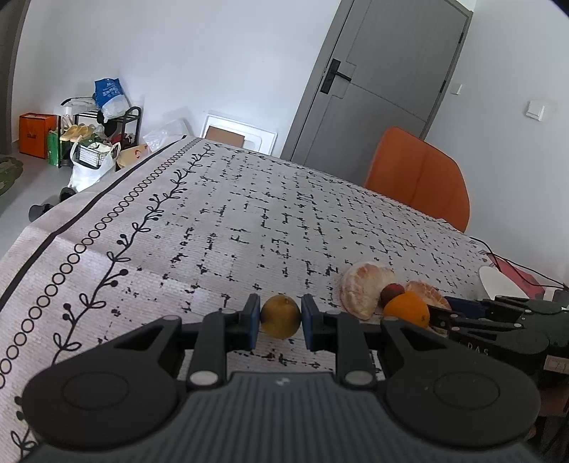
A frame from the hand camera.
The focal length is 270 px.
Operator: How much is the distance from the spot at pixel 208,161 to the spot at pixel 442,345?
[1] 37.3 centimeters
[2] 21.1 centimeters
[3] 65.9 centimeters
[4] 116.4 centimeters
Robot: 1
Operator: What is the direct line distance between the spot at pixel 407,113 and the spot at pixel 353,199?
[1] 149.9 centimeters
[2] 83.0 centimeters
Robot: 1
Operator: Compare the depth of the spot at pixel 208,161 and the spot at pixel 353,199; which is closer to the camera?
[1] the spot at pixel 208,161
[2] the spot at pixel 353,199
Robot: 1
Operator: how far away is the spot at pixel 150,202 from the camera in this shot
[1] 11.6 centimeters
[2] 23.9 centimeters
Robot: 2
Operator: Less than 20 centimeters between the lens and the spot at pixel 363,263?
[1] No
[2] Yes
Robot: 1
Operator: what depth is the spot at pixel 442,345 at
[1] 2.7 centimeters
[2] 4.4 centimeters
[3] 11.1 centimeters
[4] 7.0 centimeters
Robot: 4
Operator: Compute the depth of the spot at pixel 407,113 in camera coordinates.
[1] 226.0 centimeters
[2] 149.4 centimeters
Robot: 2
